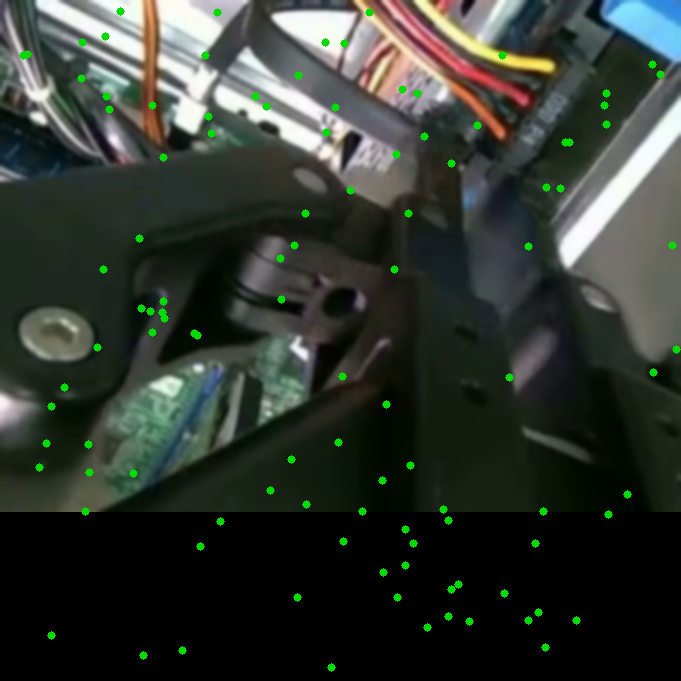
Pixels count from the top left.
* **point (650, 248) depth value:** 24 cm
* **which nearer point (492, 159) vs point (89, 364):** Point (89, 364)
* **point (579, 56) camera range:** 13 cm
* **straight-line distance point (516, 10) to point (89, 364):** 11 cm
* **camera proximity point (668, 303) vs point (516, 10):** Point (516, 10)
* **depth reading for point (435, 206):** 12 cm
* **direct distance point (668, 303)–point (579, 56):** 11 cm
